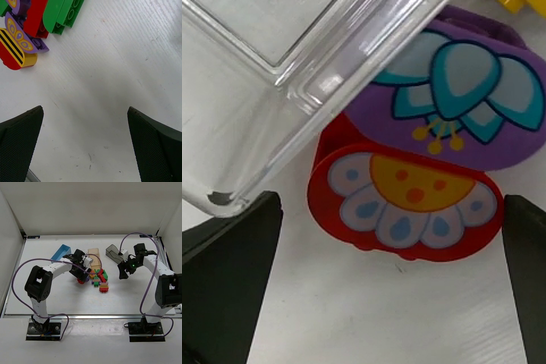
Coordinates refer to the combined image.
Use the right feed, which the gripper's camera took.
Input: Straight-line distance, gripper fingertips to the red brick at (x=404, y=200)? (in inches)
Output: 0.5 inches
